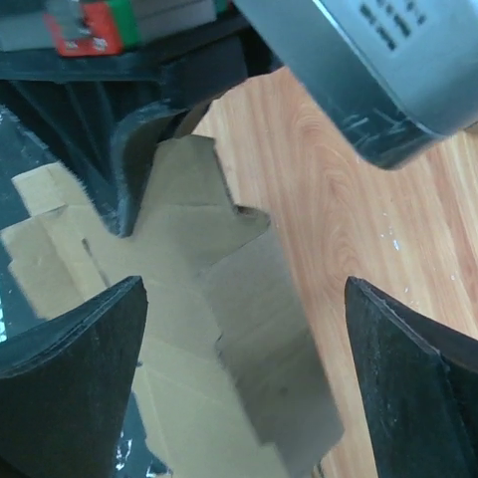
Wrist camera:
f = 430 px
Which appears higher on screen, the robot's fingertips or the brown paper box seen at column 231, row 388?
The robot's fingertips.
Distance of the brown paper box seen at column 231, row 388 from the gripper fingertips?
~4.4 centimetres.
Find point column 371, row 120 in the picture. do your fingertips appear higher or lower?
Lower.
